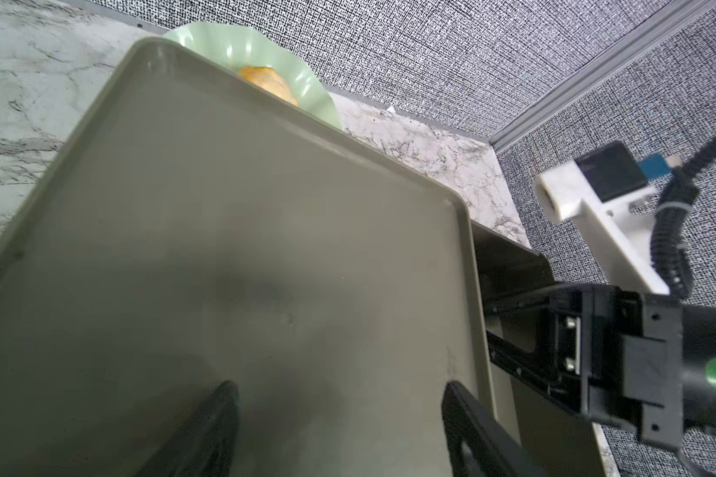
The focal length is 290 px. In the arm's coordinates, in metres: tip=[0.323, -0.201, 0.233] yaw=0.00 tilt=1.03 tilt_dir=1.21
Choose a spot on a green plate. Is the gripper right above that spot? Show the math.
Green plate: pixel (235, 46)
Where the gripper would land: (313, 392)
Gap right in the picture ~ -0.044 m
Gap up in the picture ~ 0.358 m
Picture right, in the arm's axes = (cos(yaw), sin(yaw)) = (cos(0.00), sin(0.00)) = (1.000, 0.000)
Picture up, in the arm's axes = (-sin(yaw), cos(yaw)) = (0.000, 1.000)
Move = gap right * picture right + gap up * picture up = -0.044 * (1.000, 0.000) + 0.358 * (0.000, 1.000) = (-0.044, 0.358) m
Target = tip + move = (0.323, -0.201) + (-0.044, 0.358) = (0.279, 0.157) m
Distance to move = sqrt((-0.044)**2 + 0.358**2) = 0.361 m
Lined up (within 0.02 m)? 0.361 >= 0.02, so no
